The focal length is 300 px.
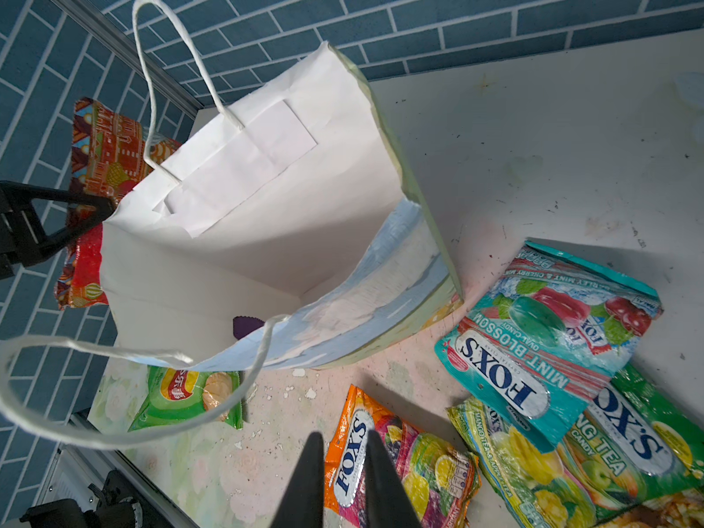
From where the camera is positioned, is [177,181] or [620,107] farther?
[620,107]

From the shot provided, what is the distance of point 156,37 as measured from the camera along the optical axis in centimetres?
58.4

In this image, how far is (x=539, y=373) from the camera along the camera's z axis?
0.27 metres

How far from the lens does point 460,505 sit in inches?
10.36

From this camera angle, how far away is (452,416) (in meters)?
0.31

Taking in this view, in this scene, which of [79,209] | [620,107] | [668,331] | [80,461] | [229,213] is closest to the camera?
[229,213]

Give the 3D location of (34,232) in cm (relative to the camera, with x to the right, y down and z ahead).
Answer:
(-26.0, -2.4, 22.9)

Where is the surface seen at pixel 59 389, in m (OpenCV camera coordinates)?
(-0.625, 0.249, 0.589)

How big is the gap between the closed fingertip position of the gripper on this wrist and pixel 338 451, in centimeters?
28.4

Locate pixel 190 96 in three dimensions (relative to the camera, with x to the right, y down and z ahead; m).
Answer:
(-0.402, -0.387, 0.727)

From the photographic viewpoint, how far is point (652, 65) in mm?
356

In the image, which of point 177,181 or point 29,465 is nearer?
point 177,181

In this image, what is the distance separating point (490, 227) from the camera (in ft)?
1.22

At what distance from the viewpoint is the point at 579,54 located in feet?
1.28

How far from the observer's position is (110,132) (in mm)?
269

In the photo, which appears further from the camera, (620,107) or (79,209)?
(620,107)

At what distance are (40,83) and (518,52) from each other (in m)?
0.80

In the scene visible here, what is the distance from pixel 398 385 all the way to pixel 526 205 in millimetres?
250

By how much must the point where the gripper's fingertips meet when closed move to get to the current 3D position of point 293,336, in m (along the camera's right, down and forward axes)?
(-0.025, -0.019, 0.055)

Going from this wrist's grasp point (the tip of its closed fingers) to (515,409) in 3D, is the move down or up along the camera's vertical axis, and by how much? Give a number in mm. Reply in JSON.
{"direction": "down", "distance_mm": 71}

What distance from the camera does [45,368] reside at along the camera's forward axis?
0.56m

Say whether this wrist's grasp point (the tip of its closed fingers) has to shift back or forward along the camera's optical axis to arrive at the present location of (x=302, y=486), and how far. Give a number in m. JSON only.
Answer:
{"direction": "back", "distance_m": 0.025}

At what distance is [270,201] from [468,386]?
0.848 feet

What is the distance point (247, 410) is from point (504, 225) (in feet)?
1.40

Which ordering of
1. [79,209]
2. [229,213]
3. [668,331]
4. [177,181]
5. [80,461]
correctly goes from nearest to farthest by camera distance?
[177,181], [229,213], [79,209], [668,331], [80,461]

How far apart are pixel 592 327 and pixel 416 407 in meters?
0.19

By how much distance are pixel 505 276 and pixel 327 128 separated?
0.25m
